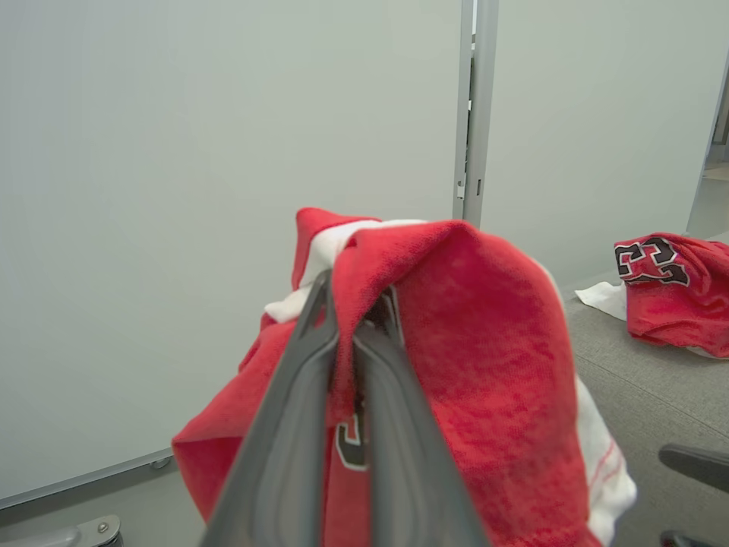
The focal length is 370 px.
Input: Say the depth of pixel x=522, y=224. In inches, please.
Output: The depth is 38 in.
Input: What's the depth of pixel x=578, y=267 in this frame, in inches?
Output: Roughly 45 in from the viewpoint.
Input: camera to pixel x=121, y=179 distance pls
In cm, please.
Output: That's 54 cm.
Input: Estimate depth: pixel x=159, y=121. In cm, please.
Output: I'd estimate 53 cm.
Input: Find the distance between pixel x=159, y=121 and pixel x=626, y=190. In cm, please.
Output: Best guess: 122 cm.
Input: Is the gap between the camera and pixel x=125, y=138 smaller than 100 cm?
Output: yes
